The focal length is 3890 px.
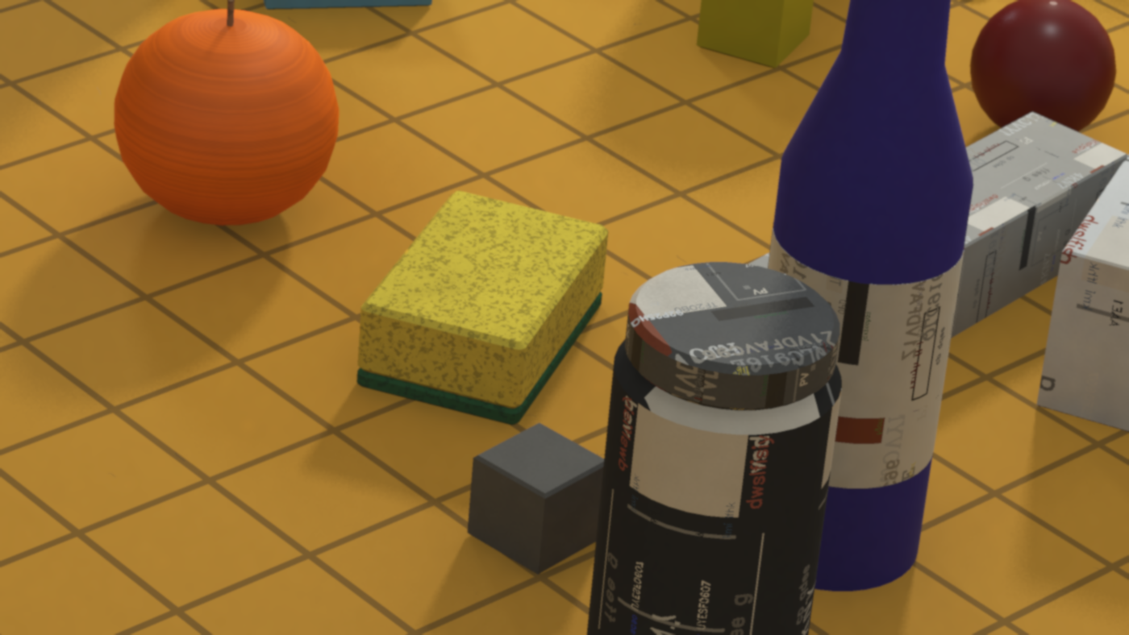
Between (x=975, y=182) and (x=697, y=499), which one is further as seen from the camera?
(x=975, y=182)

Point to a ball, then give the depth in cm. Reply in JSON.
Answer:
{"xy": [1043, 64], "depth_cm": 149.0}

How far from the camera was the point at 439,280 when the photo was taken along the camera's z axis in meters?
1.33

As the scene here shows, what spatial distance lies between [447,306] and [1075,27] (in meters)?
0.31

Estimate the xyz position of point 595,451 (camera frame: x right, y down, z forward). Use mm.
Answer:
(10, 45, 1311)

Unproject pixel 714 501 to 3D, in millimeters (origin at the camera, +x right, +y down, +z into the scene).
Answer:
(42, 52, 1095)

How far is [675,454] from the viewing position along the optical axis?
1091 millimetres

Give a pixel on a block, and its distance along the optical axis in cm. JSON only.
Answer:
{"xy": [535, 497], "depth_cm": 123.2}

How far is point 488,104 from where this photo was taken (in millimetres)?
1518

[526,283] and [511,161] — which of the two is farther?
[511,161]

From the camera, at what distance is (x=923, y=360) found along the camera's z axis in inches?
47.80

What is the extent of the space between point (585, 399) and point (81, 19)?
0.33 meters

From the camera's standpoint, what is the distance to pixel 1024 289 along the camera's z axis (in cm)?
142.0

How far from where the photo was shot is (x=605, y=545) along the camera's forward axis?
1129 mm

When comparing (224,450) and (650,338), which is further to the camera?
(224,450)

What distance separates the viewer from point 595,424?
1325 mm

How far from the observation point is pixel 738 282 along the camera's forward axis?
1116 mm

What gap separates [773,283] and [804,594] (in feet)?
0.30

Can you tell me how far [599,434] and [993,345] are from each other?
0.16 m
